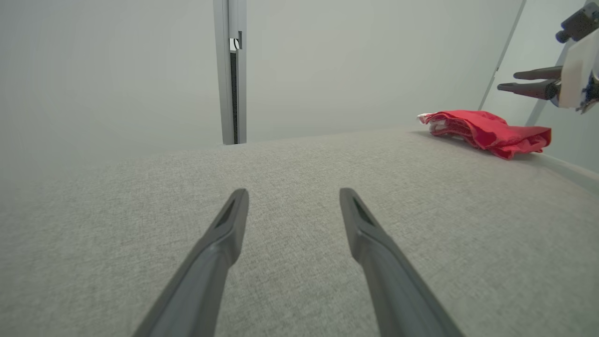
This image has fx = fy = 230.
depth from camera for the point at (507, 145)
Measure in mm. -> 328 millimeters
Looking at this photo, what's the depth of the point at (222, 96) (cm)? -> 54.7 centimeters
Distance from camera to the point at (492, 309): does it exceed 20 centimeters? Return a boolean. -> False
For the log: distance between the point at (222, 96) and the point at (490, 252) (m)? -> 0.563 meters
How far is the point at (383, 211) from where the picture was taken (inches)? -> 7.0 inches
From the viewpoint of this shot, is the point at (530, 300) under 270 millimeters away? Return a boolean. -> True
